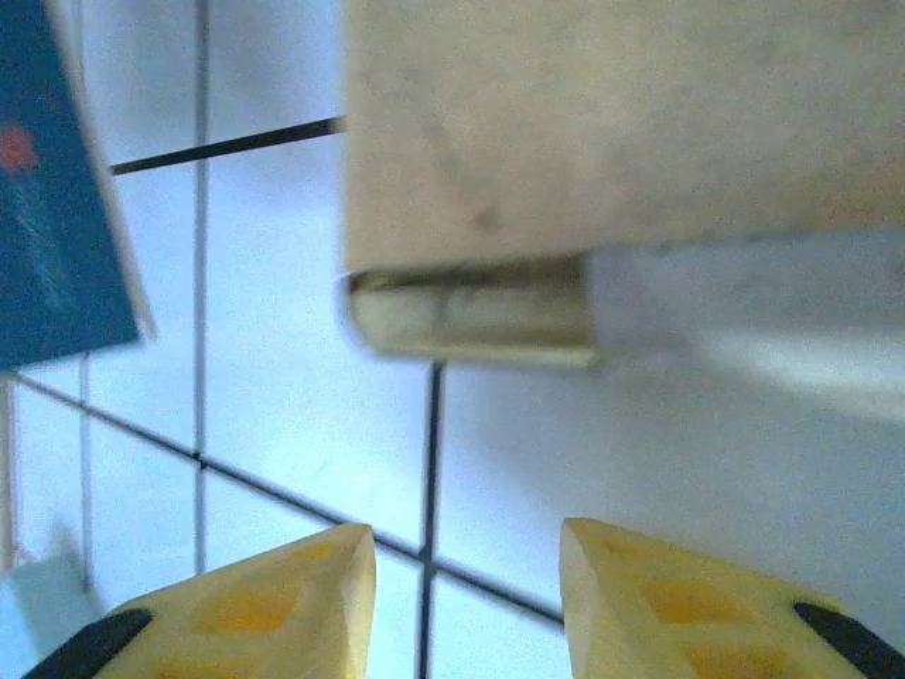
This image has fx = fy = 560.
After a 2 centimetres push forward along its pointing axis, is the end effector still shy of the navy book located at (x=57, y=212)?
yes
how far up or down should you move the gripper, in its own frame, to line up on the tan-yellow block located at (x=622, y=128)? Use centimetres.
up: 6.8
I need to center on the tan-yellow block located at (x=622, y=128). Shift left or right?
right
